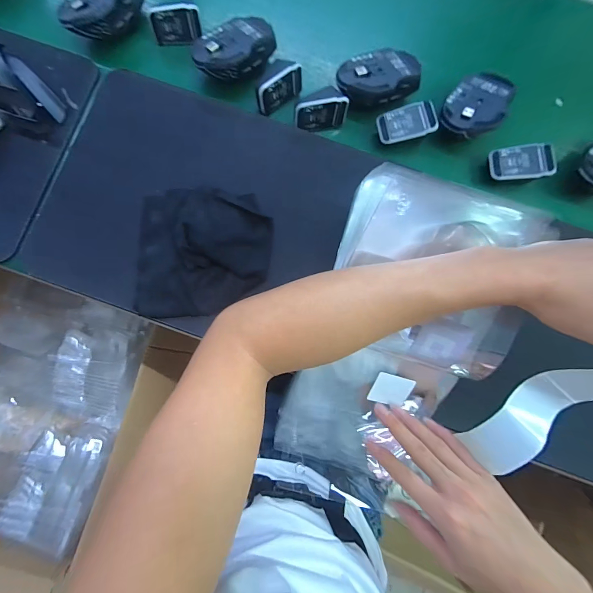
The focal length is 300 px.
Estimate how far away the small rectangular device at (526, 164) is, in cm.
38.7
